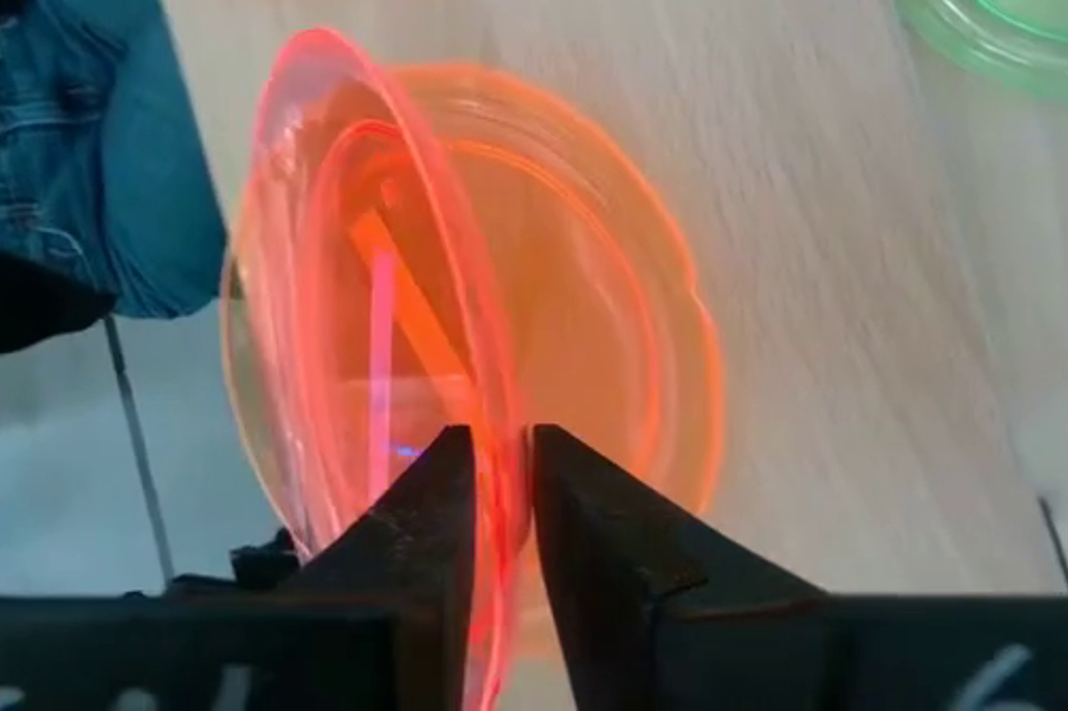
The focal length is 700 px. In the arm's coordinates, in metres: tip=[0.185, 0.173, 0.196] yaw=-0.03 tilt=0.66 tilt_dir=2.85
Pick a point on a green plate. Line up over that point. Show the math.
Green plate: at (1018, 7)
Spot straight below the gripper: (635, 383)
Offset right in the picture ≈ 0.057 m
Offset up in the picture ≈ 0.099 m
Picture right, in the arm's axes = (cos(yaw), sin(yaw)) = (cos(-0.03), sin(-0.03)) = (1.000, -0.030)
Picture up, in the arm's axes = (-sin(yaw), cos(yaw)) = (0.030, 1.000)
Move = offset right * picture right + offset up * picture up = 0.057 * (1.000, -0.030) + 0.099 * (0.030, 1.000) = (0.060, 0.097) m
Target = tip + move = (0.185, 0.173) + (0.060, 0.097) = (0.245, 0.270) m
Length of the move = sqrt(0.060^2 + 0.097^2) = 0.114 m
Lined up already (within 0.02 m)? 0.114 >= 0.02, so no
